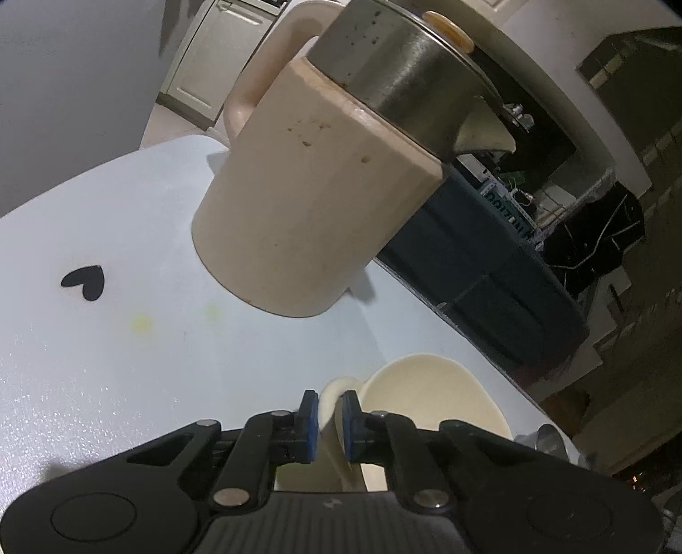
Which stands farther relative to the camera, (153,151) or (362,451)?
(153,151)

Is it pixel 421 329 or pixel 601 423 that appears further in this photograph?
pixel 601 423

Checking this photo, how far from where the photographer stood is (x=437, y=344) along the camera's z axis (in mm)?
389

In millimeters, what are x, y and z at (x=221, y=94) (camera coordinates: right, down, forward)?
(-734, -1178, 1831)

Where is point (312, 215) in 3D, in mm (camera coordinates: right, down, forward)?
(-17, -38, 207)

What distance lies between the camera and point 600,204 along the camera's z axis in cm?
146.4

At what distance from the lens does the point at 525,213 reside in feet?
5.627

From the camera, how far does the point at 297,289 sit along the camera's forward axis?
0.251m

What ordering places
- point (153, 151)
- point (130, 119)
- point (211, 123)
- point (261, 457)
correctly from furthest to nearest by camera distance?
point (211, 123)
point (130, 119)
point (153, 151)
point (261, 457)

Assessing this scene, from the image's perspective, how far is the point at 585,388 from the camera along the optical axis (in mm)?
2398

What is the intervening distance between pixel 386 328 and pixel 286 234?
17.3 cm

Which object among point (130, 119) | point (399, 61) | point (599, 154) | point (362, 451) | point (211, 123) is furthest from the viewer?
point (211, 123)

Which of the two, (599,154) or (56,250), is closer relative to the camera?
(56,250)

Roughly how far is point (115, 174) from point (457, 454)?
1.106 feet

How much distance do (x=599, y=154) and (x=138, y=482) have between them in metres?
2.295

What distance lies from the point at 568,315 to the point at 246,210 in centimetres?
95.2

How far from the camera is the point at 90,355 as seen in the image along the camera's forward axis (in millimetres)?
157

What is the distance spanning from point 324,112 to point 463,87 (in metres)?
0.077

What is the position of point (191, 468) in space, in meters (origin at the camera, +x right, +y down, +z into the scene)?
(-0.035, 0.044, 0.064)

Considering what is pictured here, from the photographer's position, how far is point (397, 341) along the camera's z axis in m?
0.343

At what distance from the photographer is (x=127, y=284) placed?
203 millimetres

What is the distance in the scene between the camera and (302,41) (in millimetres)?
227

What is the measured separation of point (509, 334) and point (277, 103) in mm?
917
